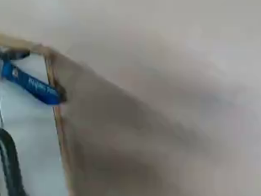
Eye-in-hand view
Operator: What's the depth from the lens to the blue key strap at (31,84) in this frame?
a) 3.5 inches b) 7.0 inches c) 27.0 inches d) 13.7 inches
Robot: d) 13.7 inches
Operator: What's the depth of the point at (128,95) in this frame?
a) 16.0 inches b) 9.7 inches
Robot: a) 16.0 inches
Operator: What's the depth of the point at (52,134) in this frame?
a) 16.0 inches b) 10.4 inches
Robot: a) 16.0 inches
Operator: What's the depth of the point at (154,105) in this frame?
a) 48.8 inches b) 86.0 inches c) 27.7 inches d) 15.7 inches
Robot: d) 15.7 inches
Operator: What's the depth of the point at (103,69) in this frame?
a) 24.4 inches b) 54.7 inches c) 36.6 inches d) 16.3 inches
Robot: d) 16.3 inches
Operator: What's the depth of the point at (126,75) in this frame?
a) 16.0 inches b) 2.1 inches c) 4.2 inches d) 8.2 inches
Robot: a) 16.0 inches
